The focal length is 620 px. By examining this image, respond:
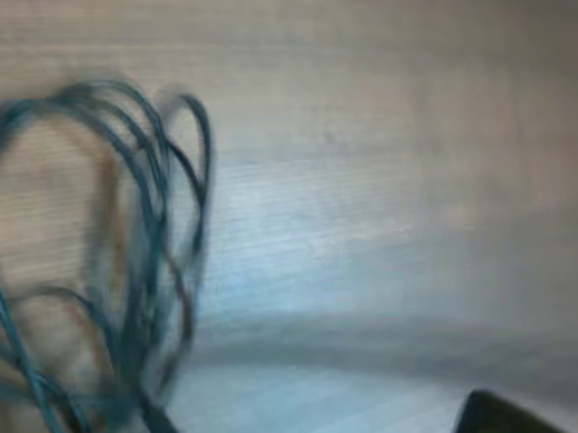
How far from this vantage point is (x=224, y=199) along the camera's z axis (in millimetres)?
290

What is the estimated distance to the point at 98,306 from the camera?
24.3cm

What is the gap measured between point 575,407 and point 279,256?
0.284 meters

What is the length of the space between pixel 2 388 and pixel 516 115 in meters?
0.385

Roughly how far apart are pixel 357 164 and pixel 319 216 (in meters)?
0.043

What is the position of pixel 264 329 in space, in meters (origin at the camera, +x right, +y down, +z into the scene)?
(-0.013, 0.053, 0.299)

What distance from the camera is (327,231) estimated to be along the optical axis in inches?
13.10

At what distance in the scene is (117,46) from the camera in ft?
0.850

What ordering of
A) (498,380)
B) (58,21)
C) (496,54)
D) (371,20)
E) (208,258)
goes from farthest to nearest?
1. (496,54)
2. (498,380)
3. (371,20)
4. (208,258)
5. (58,21)

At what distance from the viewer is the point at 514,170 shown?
457mm

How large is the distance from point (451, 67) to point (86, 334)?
294 mm

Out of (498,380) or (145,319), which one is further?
(498,380)

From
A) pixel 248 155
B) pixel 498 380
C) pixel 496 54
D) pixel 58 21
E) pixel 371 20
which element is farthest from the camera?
pixel 496 54

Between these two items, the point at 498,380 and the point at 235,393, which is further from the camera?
the point at 498,380

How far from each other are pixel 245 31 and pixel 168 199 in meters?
0.098

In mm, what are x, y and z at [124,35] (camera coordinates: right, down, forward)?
(-72, -80, 262)

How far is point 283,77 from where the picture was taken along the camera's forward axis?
1.057 ft

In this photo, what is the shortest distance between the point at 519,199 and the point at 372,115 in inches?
5.82

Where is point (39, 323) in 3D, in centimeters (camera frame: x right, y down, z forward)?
(-9.6, 4.1, 22.6)

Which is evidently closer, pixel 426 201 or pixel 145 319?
pixel 145 319

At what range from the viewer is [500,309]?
0.430m

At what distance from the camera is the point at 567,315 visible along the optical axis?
1.579ft

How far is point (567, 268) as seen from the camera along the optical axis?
488 mm
